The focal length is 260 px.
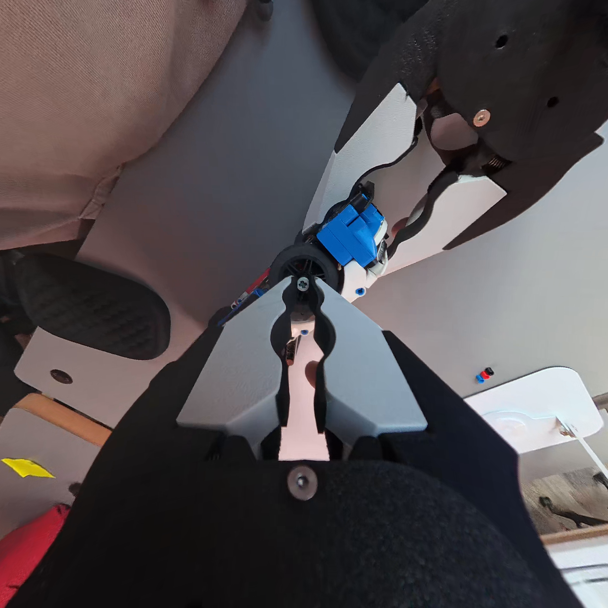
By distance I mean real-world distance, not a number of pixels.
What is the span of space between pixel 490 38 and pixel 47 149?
0.246 m

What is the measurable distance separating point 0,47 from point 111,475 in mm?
190

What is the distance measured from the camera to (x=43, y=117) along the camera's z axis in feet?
0.488

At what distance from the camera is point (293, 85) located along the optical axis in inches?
7.89

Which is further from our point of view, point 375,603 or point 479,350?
point 479,350

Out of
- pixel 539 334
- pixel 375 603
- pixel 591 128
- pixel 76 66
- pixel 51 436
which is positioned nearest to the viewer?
pixel 375 603

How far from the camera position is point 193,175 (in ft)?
0.798

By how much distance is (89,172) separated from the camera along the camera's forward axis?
0.690 ft

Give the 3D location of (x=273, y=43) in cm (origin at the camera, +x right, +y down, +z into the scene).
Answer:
(-2.3, -19.3, 18.9)

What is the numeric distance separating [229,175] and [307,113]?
0.087 m

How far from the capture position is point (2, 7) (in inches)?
4.23

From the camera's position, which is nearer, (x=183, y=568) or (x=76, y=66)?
(x=183, y=568)

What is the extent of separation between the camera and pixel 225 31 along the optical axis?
183 millimetres

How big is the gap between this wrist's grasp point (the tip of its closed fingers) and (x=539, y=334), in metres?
0.313

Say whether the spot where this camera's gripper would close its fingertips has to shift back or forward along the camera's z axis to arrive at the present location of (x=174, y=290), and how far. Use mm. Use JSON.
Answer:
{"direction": "forward", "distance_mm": 162}

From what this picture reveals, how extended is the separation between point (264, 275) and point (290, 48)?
16.9cm

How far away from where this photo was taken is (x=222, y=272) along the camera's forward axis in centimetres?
29.6

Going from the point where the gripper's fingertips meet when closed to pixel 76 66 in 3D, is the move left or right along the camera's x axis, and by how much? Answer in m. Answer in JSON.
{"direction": "left", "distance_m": 0.124}

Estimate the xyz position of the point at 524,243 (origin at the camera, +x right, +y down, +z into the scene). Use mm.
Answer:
(212, -58, 245)

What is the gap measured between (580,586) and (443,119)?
38.9 centimetres

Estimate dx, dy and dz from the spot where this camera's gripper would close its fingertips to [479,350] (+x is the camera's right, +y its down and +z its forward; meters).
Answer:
(0.218, 0.072, 0.164)

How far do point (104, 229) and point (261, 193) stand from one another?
0.600 feet

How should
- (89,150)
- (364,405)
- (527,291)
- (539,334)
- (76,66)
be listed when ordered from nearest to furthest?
1. (364,405)
2. (76,66)
3. (89,150)
4. (527,291)
5. (539,334)

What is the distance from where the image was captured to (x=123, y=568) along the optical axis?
0.040 m

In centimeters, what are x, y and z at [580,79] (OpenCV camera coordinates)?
(10.1, -8.2, 9.3)

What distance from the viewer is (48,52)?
12.7 centimetres

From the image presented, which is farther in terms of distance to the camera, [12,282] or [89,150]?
[12,282]
